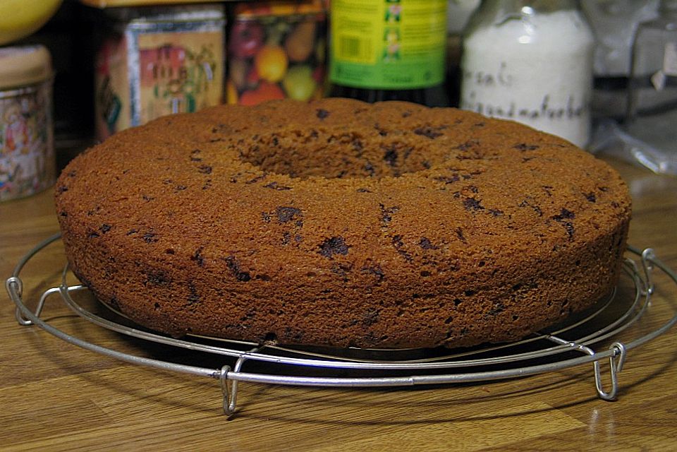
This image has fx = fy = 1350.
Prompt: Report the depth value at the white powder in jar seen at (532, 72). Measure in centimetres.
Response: 87.0 centimetres

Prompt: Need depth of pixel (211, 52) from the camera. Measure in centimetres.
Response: 88.6 centimetres

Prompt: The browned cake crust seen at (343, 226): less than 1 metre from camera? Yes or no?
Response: yes

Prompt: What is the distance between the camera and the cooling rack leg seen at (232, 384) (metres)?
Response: 0.584 metres

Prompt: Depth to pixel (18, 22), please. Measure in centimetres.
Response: 79.1 centimetres

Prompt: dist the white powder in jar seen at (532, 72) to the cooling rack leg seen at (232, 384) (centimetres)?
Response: 37.2 centimetres

